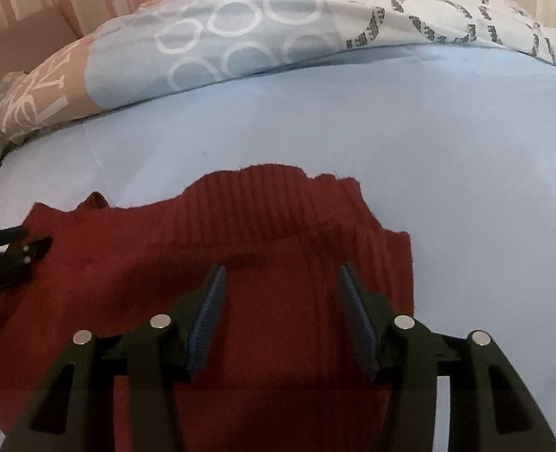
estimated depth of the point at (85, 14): 92 centimetres
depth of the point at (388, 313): 8 centimetres
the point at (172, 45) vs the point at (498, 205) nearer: the point at (498, 205)
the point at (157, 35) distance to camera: 37 centimetres
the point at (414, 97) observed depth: 28 centimetres
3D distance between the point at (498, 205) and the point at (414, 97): 18 centimetres
